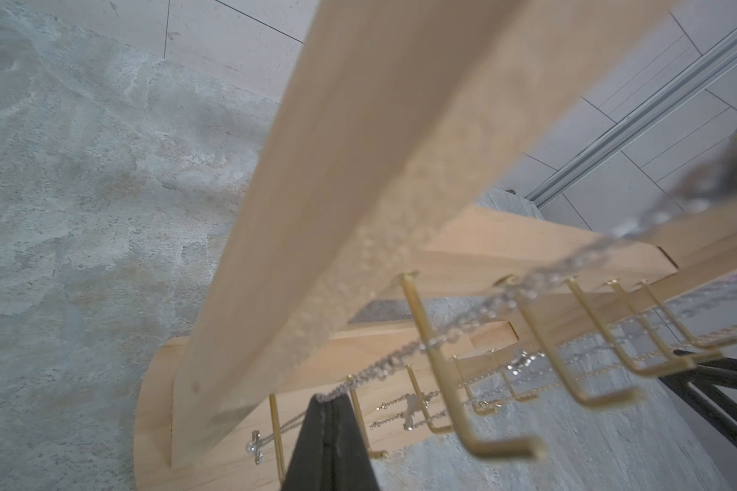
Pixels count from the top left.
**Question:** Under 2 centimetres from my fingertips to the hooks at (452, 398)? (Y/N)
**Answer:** N

